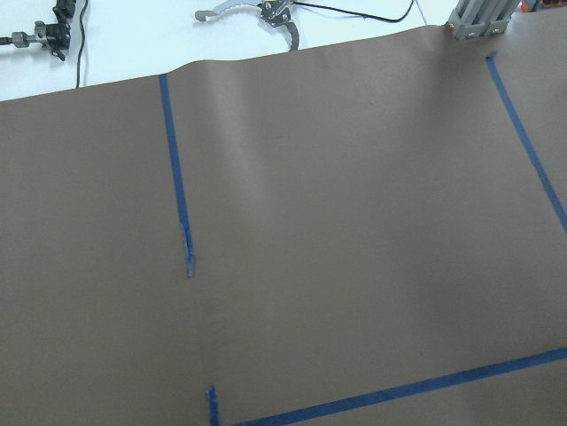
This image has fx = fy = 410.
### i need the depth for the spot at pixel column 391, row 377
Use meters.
0.387 m

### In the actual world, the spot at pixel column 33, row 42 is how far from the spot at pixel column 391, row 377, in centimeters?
65.9 cm

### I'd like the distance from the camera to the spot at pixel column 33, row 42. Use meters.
0.604 m

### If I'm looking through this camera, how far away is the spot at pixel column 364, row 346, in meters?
0.397 m

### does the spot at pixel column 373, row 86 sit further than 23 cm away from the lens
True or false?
True

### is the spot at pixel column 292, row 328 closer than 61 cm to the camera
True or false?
True

